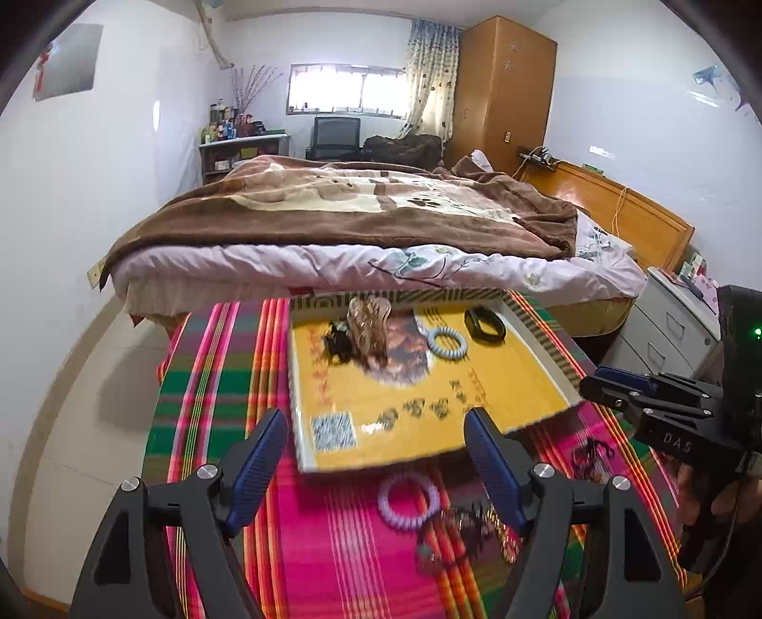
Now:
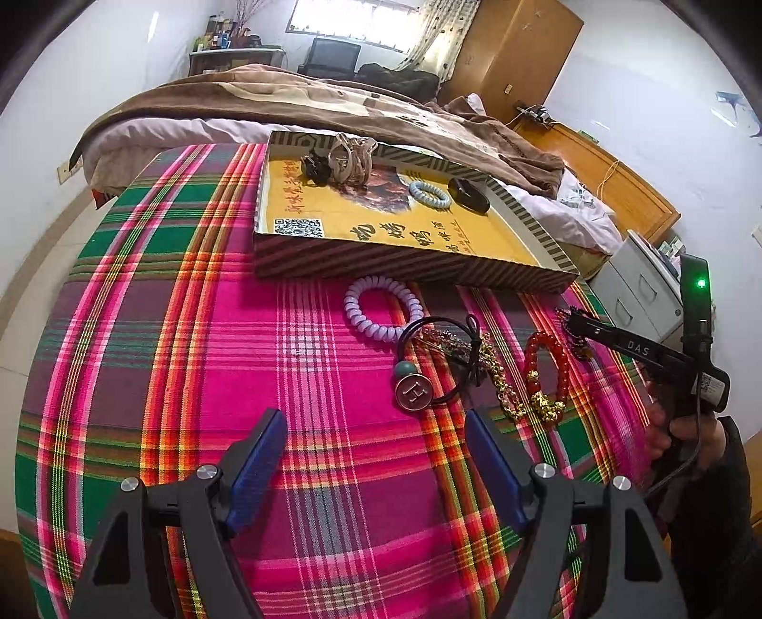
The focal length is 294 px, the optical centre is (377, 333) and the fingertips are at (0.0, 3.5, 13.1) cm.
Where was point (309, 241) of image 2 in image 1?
[344, 456]
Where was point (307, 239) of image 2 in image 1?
[342, 453]
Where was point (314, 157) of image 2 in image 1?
[333, 331]
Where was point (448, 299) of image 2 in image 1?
[466, 471]
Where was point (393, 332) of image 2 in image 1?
[416, 522]
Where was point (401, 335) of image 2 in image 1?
[423, 523]
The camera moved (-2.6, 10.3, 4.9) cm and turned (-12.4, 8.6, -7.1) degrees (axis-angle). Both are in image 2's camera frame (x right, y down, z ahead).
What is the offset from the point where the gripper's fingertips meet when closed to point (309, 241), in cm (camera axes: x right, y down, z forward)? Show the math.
Match in image 1: (344, 456)
Lens distortion: too large to triangulate
Depth by eye ≈ 15.8 cm
Right of the camera ≈ -3.9 cm
Down from the camera ≈ -5.3 cm
Offset = (right, down, depth) - fingertips = (-3.9, -5.3, 15.8) - (0.0, 3.5, 13.1) = (-3.9, -8.8, 2.7) cm
Between the fingers? no
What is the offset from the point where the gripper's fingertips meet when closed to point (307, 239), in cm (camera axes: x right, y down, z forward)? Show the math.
Match in image 1: (342, 453)
Lens distortion: too large to triangulate
Depth by eye ≈ 15.7 cm
Right of the camera ≈ -4.0 cm
Down from the camera ≈ -5.3 cm
Offset = (right, down, depth) - fingertips = (-4.0, -5.3, 15.7) - (0.0, 3.5, 13.1) = (-4.0, -8.8, 2.6) cm
Between the fingers? no
